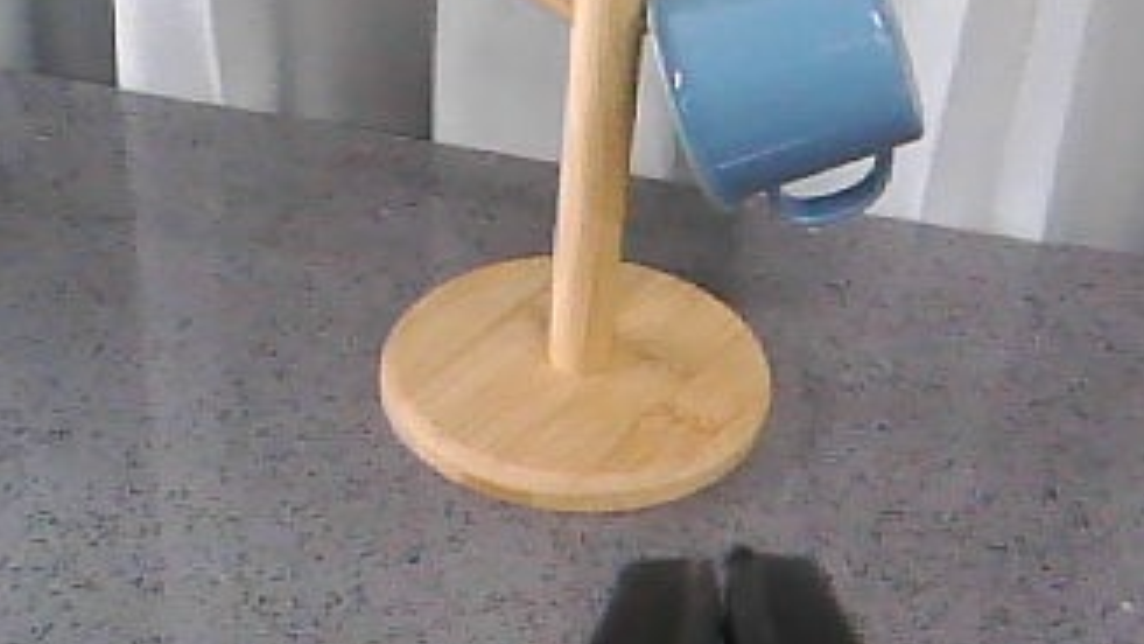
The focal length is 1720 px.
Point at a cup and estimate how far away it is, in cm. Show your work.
Position in the image: (781, 54)
Endpoints: (676, 119), (906, 61)
Size in the image = sqrt((906 - 676)**2 + (119 - 61)**2) = 237 px
Actual size ~ 6.8 cm
Depth = focal length * actual size / size in the image = 1720 * 6.8 / 237 = 49.4 cm
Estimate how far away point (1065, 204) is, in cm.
70.6
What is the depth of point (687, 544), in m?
0.530
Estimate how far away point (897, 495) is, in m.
0.560
